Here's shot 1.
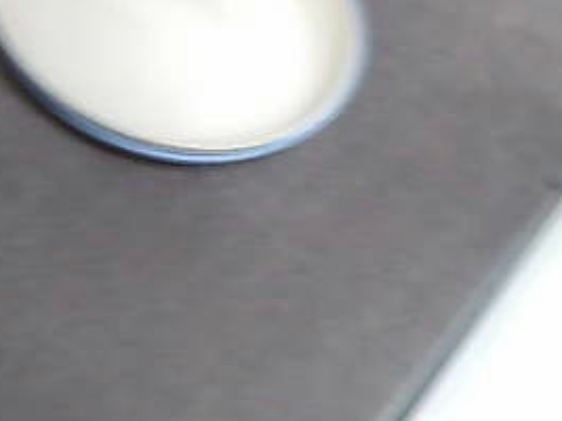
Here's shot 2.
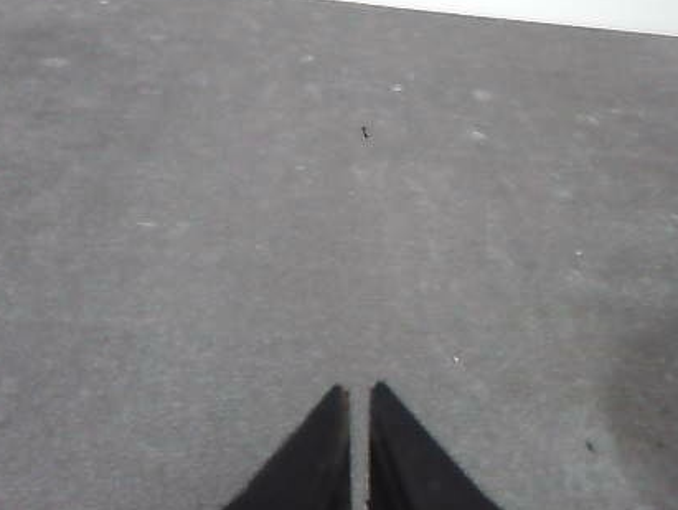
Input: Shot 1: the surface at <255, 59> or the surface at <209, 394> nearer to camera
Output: the surface at <209, 394>
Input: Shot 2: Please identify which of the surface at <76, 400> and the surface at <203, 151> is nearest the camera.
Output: the surface at <76, 400>
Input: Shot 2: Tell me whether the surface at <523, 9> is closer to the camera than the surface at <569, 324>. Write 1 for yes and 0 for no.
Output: 0
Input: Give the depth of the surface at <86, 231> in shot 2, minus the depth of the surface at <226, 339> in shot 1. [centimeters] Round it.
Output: -10 cm
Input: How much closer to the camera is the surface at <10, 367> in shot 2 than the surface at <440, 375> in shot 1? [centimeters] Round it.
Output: 19 cm
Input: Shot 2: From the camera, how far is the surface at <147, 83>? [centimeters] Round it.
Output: approximately 50 cm
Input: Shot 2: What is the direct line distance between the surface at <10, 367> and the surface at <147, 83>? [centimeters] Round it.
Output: approximately 27 cm
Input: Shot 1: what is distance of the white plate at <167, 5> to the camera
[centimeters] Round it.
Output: approximately 54 cm
